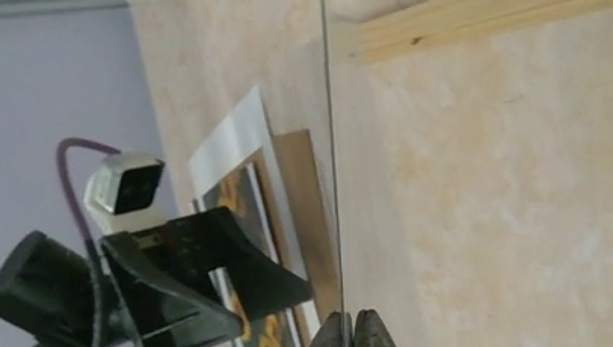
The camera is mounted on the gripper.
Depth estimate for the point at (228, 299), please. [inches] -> 21.6 inches
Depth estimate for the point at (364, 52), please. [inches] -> 16.0 inches
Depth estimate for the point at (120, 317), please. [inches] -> 20.6 inches
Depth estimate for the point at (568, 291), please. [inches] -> 11.2 inches
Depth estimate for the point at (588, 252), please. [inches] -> 10.6 inches
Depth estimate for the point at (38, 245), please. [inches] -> 20.6 inches
